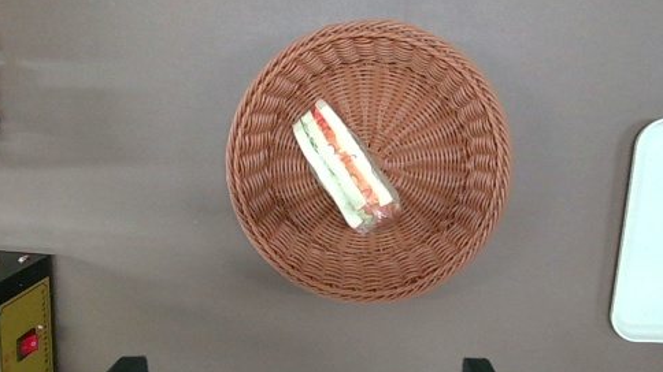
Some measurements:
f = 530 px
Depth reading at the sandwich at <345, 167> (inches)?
19.7 inches
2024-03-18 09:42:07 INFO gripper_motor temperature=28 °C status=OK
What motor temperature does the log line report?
28 °C
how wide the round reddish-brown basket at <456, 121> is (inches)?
11.5 inches
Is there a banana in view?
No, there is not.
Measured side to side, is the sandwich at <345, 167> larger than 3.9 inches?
no
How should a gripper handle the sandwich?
Grasp it gently, without squeezing.
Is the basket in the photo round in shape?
Yes, the basket is round.
